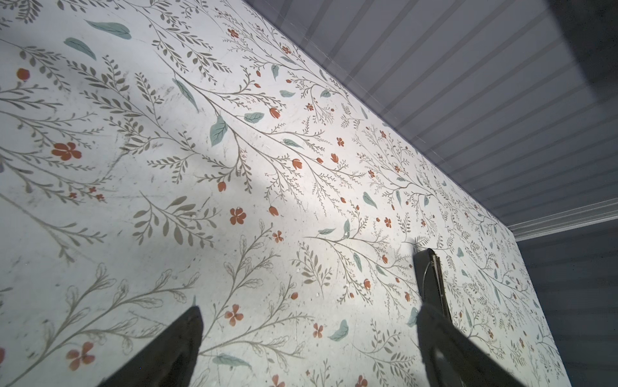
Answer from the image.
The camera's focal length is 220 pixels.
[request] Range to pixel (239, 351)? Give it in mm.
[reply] That's 169 millimeters.
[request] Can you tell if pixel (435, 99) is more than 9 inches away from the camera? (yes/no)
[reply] yes
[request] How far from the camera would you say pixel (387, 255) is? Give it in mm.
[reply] 312 millimeters.
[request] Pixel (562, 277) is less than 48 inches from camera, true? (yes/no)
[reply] yes
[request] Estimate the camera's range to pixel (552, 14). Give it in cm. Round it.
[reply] That's 34 centimeters.
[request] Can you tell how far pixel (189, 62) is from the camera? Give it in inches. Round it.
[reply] That's 10 inches.
